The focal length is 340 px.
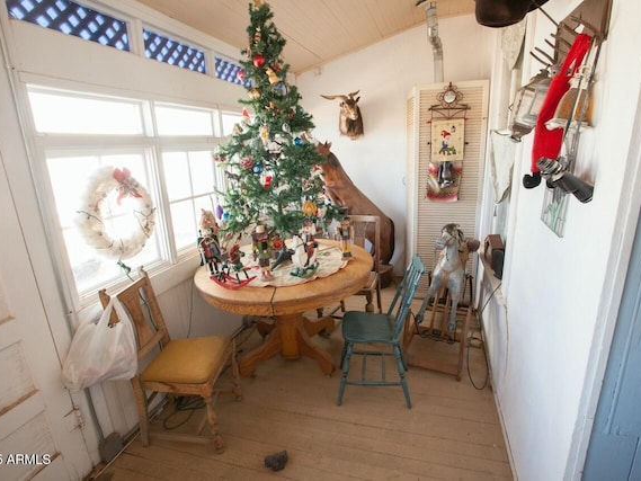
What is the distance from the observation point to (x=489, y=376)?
7.42 feet

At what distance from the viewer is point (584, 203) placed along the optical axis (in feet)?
3.34

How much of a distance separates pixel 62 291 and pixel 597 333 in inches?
83.7

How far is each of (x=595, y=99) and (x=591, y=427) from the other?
98 centimetres

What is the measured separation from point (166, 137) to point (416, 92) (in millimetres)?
2199

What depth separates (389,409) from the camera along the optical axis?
2.09 meters

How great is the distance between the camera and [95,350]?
5.47 ft

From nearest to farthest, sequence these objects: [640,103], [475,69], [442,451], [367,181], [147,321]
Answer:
[640,103]
[442,451]
[147,321]
[475,69]
[367,181]

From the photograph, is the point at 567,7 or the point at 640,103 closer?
the point at 640,103

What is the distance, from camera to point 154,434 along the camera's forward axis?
194 cm

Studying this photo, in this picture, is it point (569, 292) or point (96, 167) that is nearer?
point (569, 292)

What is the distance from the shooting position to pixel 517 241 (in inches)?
71.7

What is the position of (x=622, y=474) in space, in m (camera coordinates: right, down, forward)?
(0.92, 0.71, 1.01)

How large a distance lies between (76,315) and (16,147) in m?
0.81

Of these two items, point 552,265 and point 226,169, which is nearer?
point 552,265

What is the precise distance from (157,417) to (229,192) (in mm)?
1564

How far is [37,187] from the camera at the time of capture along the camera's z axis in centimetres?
155

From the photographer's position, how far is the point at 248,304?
1967 mm

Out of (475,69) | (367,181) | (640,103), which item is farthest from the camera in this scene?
(367,181)

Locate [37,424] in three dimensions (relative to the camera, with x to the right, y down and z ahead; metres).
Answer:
(-1.27, 0.83, 1.58)

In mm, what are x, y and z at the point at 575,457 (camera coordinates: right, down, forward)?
(798, 680, 1042)

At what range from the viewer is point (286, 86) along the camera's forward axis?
245cm

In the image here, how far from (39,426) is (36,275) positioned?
0.69 metres
